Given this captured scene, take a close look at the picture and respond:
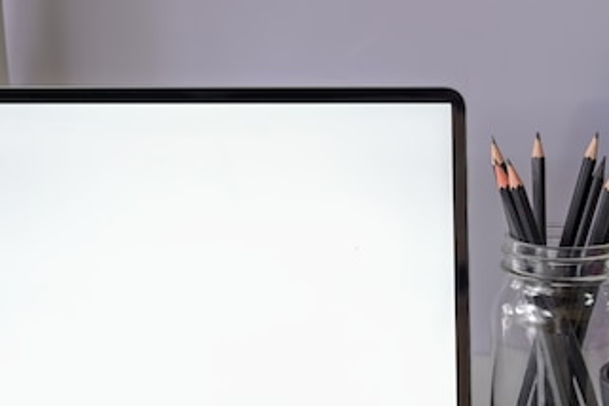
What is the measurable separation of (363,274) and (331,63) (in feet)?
0.69

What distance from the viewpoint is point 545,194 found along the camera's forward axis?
0.88 metres

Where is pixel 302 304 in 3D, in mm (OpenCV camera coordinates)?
(-1, 60, 761)

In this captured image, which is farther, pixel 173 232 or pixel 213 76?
pixel 213 76

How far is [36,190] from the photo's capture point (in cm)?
76

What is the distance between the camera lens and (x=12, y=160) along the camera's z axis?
29.8 inches

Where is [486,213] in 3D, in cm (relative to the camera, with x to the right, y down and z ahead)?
(13, 1, 94)

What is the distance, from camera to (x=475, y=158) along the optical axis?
936 mm

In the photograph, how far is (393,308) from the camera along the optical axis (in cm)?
76

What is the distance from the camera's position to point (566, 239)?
0.79 meters

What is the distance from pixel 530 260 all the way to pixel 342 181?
0.41 feet

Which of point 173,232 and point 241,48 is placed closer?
point 173,232

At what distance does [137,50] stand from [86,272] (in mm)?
217

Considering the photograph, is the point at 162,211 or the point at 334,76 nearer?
the point at 162,211

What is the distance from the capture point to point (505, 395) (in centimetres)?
79

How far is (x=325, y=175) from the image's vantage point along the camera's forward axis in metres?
0.77

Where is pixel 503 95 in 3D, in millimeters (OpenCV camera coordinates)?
(142, -77, 930)

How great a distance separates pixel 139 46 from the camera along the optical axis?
0.91 meters

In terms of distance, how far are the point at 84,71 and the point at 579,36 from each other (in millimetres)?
354

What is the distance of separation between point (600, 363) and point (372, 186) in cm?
18

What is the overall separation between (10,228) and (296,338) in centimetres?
18
